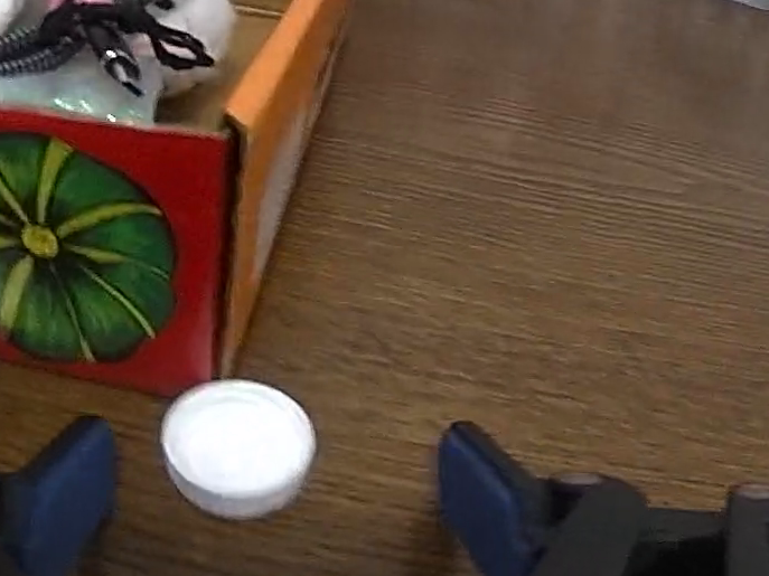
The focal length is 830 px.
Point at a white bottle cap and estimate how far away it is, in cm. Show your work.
Position in the image: (235, 441)
Edges: (162, 449), (315, 449)
Span in the image = 315 − 162 = 153 px
Actual span ≈ 3.1 cm
Distance from the camera = focal length × actual span / span in the image = 830 × 3.1 / 153 = 16.8 cm
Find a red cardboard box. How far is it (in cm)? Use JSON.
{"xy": [99, 248], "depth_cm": 15.9}
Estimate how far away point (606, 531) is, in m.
0.080
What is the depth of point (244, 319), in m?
0.191
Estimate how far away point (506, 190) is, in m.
0.271
